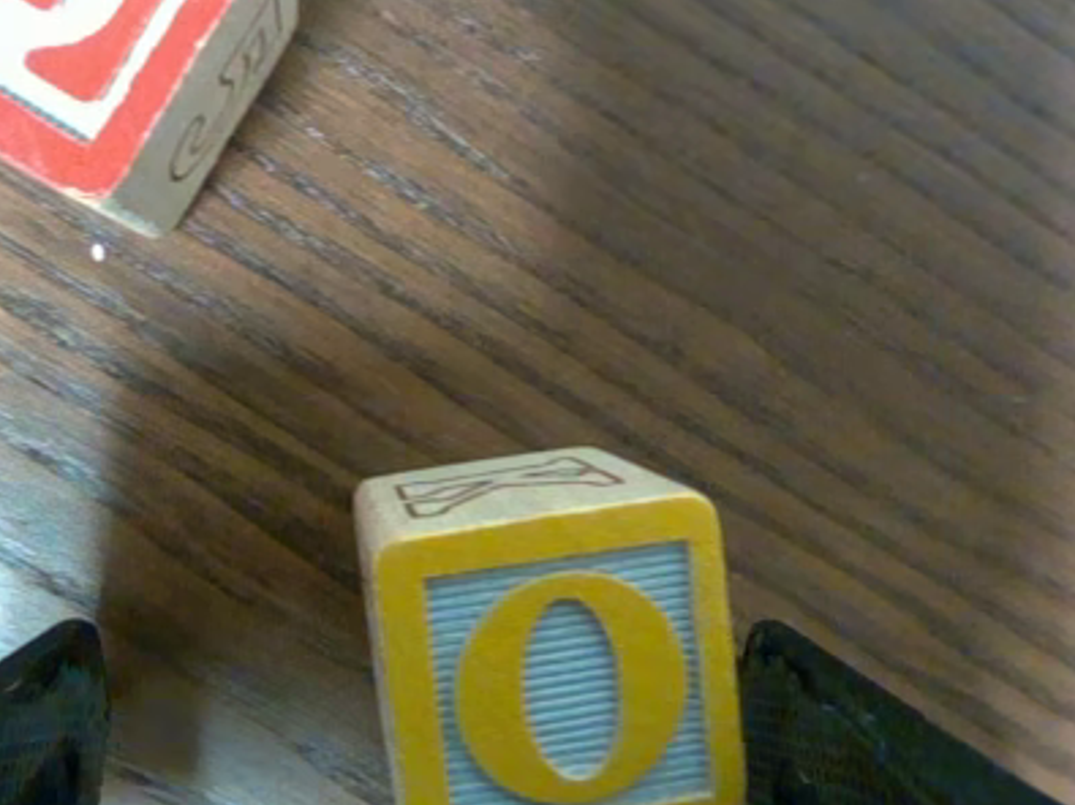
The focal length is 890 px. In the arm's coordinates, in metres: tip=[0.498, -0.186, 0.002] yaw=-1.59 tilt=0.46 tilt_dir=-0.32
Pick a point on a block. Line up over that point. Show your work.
Block: at (542, 553)
Going straight down, the gripper lands at: (402, 675)
Offset right in the picture ≈ 0.008 m
Offset up in the picture ≈ 0.019 m
Picture right, in the arm's axes = (cos(yaw), sin(yaw)) = (cos(-1.59), sin(-1.59)) = (-0.019, -1.000)
Picture up, in the arm's axes = (-sin(yaw), cos(yaw)) = (1.000, -0.019)
Move = offset right · picture right + offset up · picture up = 0.008 · (-0.019, -1.000) + 0.019 · (1.000, -0.019) = (0.019, -0.008) m
Target = tip + move = (0.498, -0.186) + (0.019, -0.008) = (0.517, -0.194) m
Distance to move = √(0.019² + (-0.008)²) = 0.021 m
Already lined up (within 0.02 m)? 0.021 ≥ 0.02, so no
